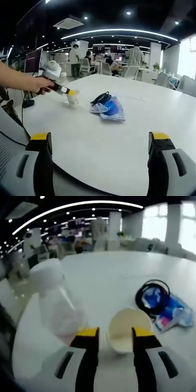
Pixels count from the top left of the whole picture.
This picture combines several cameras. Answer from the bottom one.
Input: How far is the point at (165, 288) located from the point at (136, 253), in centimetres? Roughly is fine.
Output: 60 cm
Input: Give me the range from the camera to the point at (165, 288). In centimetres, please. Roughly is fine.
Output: 29 cm
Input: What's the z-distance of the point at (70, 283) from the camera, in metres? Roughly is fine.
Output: 0.37 m
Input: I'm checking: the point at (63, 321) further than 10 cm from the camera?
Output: no
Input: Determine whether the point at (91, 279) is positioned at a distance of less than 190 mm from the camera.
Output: no
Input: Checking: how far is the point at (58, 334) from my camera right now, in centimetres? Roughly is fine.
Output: 9 cm
